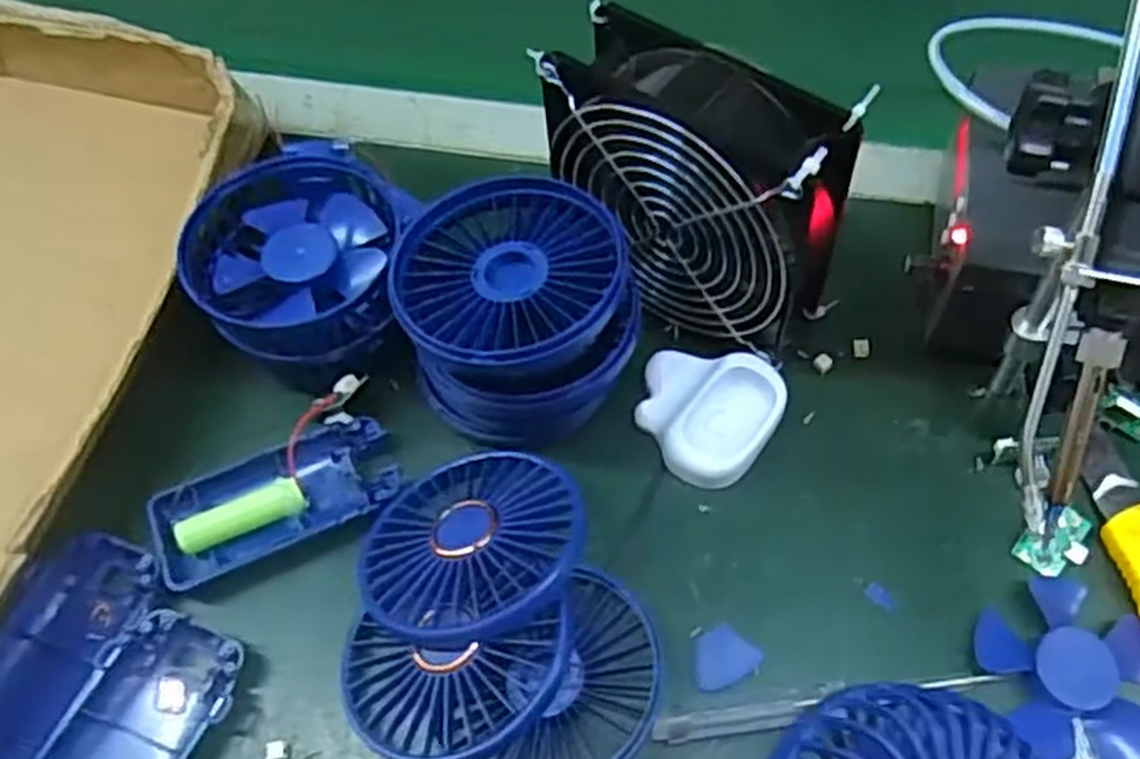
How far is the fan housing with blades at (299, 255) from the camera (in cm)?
39.5
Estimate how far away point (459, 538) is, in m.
0.340
